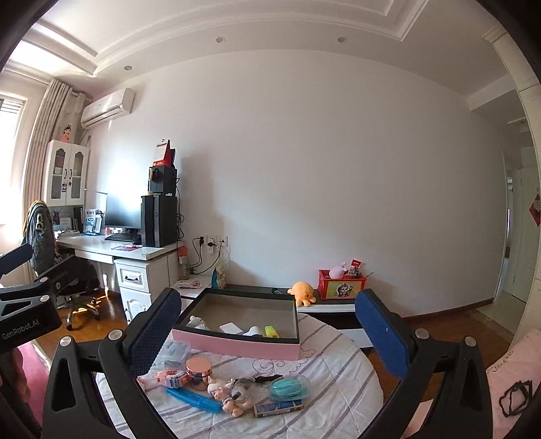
In this image, the depth of pixel (290, 75) is roughly 1.5 metres.
Along the camera's viewing axis, pixel (256, 131) is 1.5 metres out.
A straight line from pixel (290, 75) to pixel (118, 98) would be 1.8 metres long.
In this image, the depth of pixel (272, 189) is roughly 1.6 metres.
From the lens, pixel (396, 131) is about 1.4 metres away.
